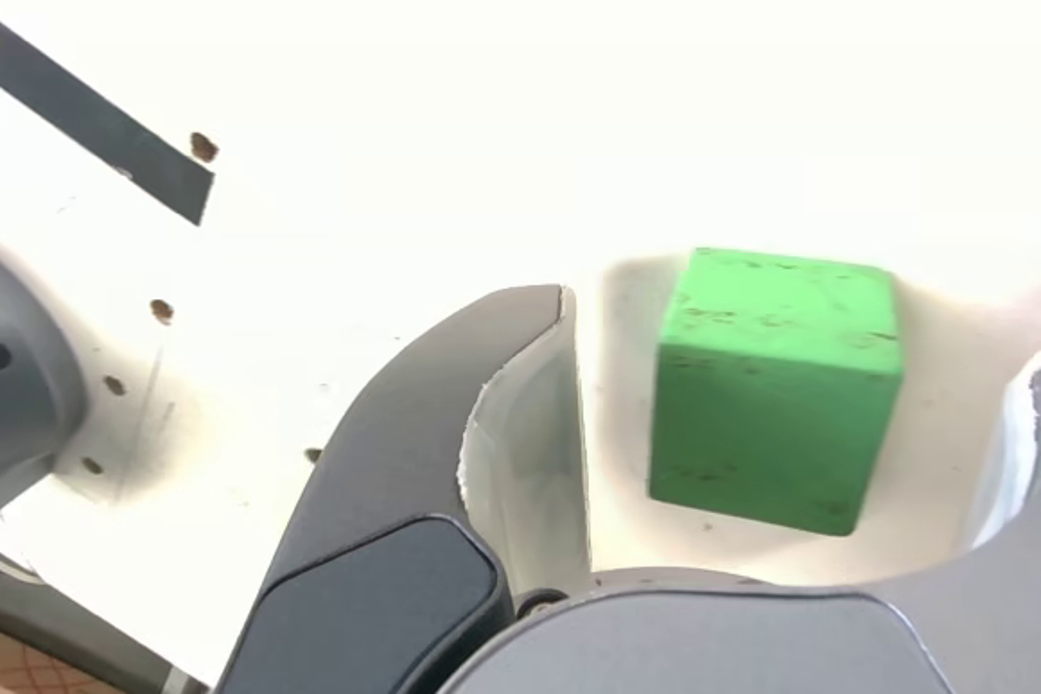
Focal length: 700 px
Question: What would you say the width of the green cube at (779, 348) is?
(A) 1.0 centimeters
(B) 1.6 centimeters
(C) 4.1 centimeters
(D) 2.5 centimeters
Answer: (C)

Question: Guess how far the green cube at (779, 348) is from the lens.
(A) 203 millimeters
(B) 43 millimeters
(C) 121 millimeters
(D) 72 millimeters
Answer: (C)

